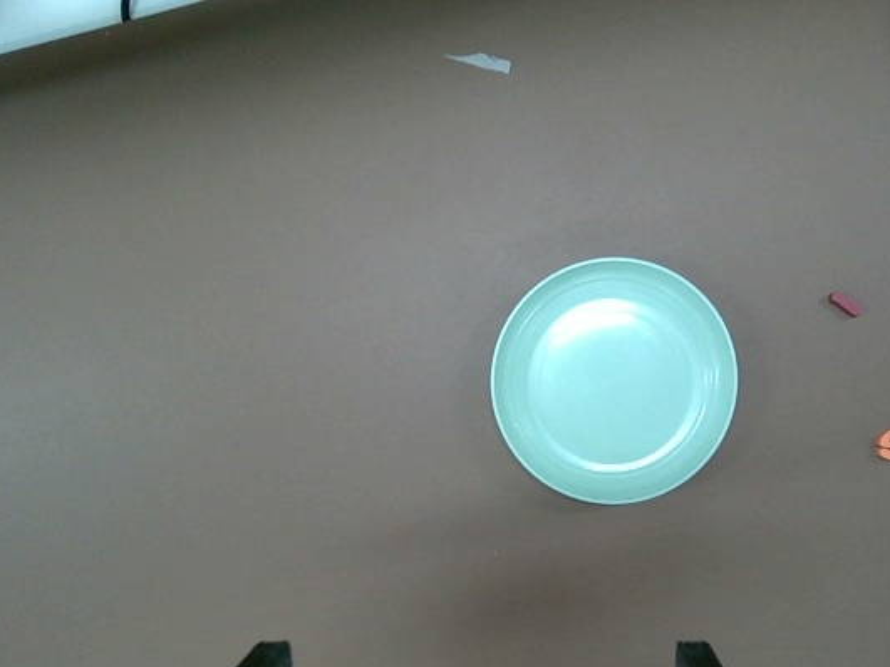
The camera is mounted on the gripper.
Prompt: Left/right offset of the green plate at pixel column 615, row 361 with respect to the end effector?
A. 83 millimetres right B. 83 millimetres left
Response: A. 83 millimetres right

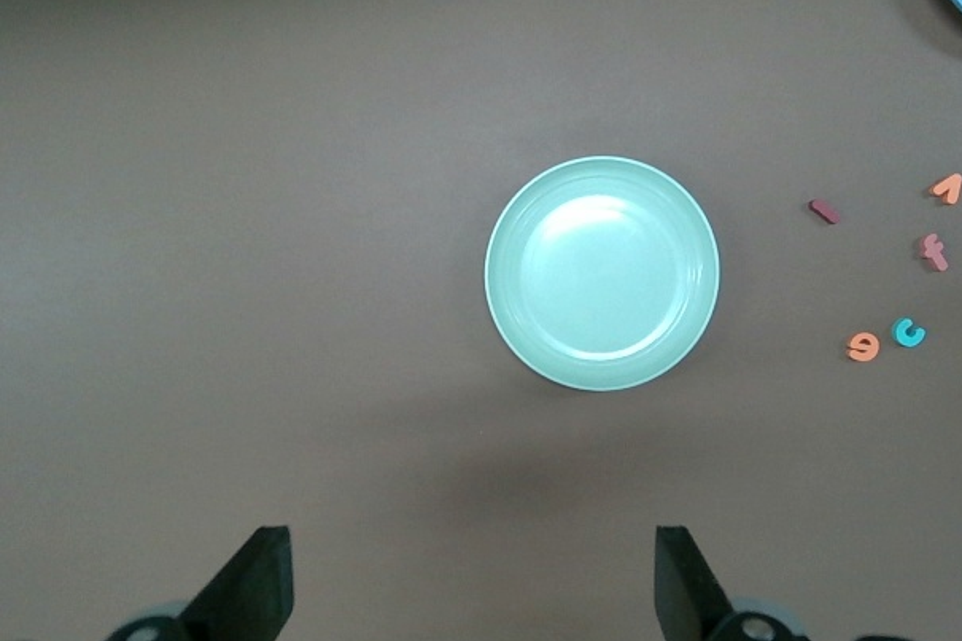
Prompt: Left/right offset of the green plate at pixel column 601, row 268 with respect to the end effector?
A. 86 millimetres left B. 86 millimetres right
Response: B. 86 millimetres right

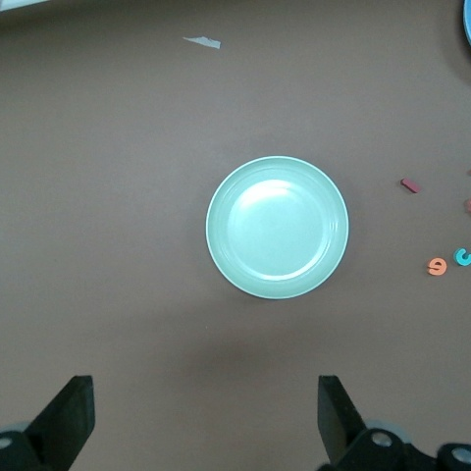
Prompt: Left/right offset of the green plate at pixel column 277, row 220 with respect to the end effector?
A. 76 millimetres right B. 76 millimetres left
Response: A. 76 millimetres right

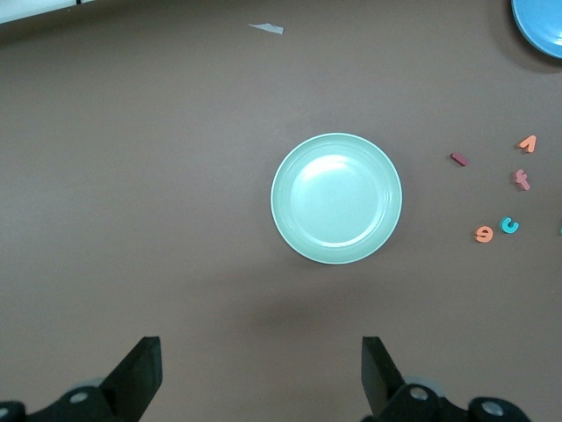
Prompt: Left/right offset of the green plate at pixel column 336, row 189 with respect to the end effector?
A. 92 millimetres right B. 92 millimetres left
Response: A. 92 millimetres right

